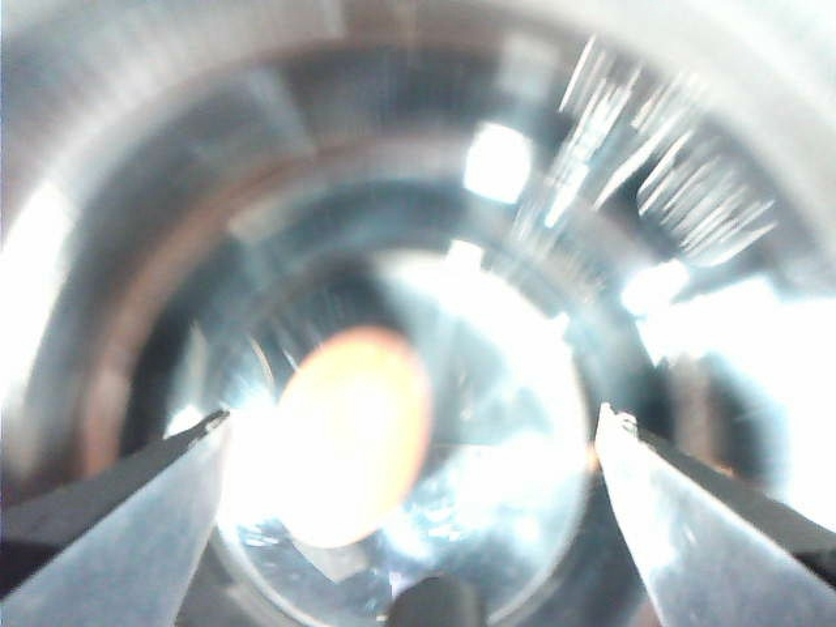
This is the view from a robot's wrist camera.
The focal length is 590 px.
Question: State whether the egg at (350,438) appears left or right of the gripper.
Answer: left

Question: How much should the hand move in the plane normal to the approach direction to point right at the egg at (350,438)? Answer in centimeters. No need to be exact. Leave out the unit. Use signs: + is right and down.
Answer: [-3, 5]

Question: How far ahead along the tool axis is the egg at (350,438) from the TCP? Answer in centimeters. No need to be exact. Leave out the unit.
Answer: 8

